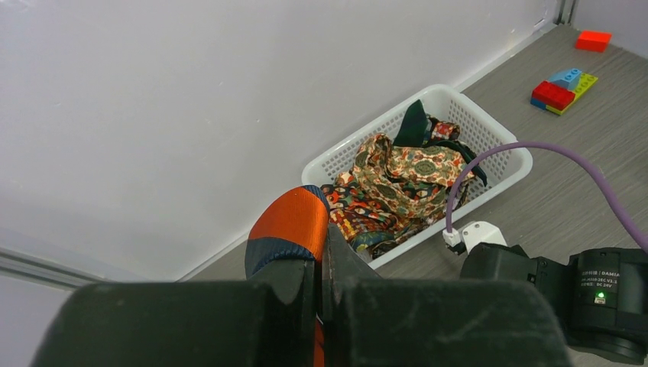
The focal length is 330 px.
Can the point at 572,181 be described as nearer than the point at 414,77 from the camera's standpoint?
Yes

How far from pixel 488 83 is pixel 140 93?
0.70m

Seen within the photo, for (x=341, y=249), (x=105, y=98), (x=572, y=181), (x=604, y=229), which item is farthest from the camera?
(x=572, y=181)

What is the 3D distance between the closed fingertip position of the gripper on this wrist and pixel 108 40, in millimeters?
447

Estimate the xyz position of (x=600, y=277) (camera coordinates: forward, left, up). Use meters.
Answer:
(0.272, -0.230, -0.077)

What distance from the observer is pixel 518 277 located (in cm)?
30.9

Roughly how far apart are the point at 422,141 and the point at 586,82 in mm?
329

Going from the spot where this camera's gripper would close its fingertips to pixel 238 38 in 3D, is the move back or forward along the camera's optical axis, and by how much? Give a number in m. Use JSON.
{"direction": "forward", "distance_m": 0.350}

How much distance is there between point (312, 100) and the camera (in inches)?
25.01

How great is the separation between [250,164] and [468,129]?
433mm

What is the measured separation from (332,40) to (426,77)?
0.27 m

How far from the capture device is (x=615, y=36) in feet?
2.21

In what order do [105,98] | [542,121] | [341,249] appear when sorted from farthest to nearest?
[542,121]
[105,98]
[341,249]

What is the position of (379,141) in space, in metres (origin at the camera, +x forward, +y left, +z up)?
(0.635, -0.106, 0.081)

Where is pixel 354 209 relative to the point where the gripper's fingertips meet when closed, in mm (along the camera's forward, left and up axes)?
(457, -60, -27)

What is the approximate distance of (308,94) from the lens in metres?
0.62

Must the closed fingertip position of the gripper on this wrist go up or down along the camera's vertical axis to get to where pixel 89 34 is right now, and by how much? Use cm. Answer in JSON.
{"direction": "up", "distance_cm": 20.9}

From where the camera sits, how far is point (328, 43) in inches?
22.44

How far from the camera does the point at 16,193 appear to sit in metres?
0.51

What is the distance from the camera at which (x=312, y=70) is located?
23.23 inches

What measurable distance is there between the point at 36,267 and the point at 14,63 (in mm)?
377

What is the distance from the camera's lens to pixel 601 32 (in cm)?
70.5

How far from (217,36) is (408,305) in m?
0.53

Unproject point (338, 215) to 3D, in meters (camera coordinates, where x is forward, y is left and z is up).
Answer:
(0.580, -0.026, -0.055)

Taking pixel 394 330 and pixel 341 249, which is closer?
pixel 394 330

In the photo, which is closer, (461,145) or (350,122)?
(461,145)

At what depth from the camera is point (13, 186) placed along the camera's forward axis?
1.634 feet
